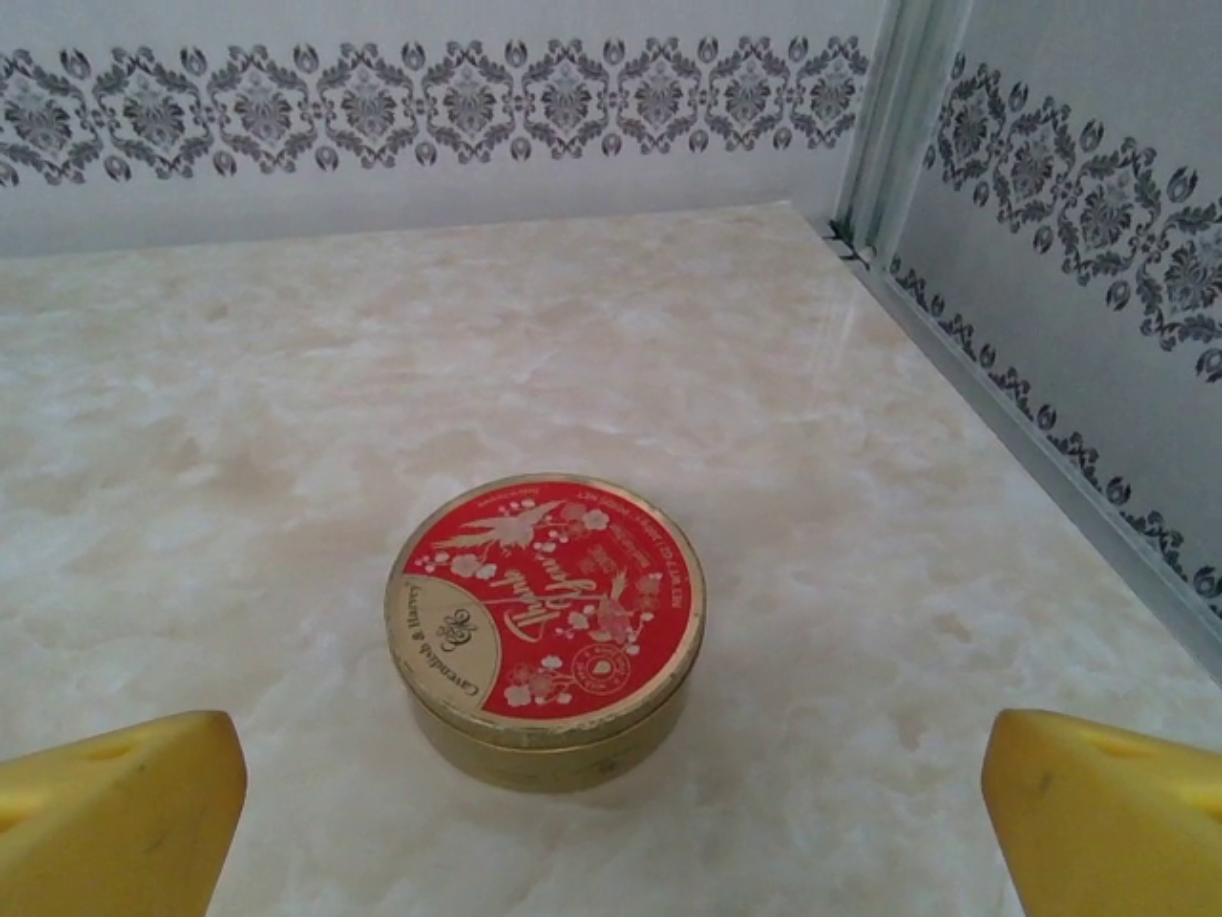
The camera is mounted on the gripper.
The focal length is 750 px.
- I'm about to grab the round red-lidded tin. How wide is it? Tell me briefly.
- I'd put it at 9.2 centimetres.
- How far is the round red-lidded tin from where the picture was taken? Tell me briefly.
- Estimated at 22.1 centimetres.
